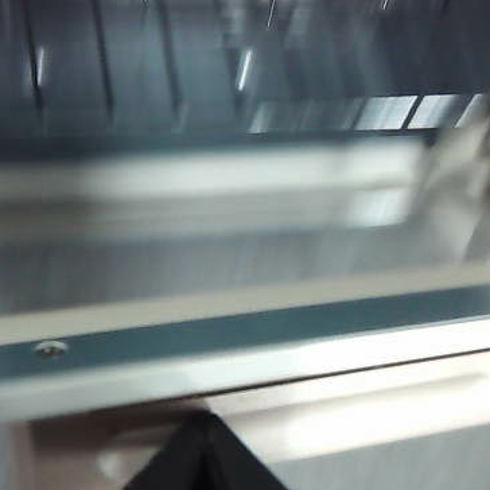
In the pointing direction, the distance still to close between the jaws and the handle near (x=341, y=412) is 0.045 metres.
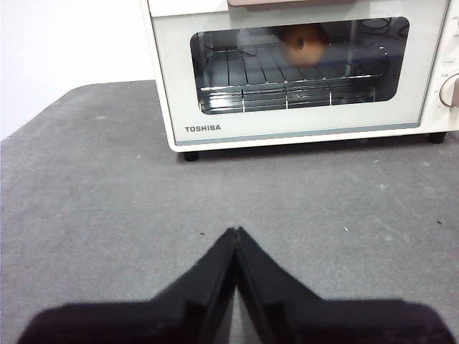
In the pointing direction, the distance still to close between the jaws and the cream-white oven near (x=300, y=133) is 0.277 metres.
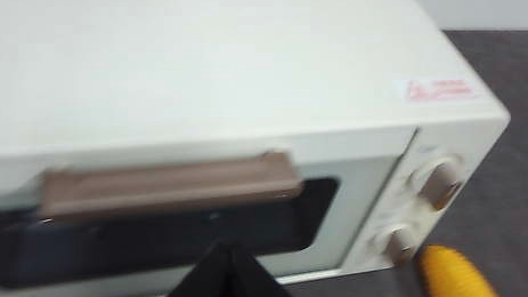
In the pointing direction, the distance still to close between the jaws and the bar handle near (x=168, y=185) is 0.137 metres.
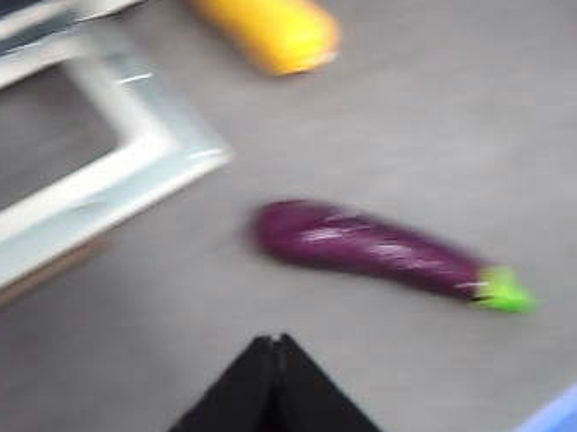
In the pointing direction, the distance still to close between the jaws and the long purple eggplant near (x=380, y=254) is 0.323 metres.
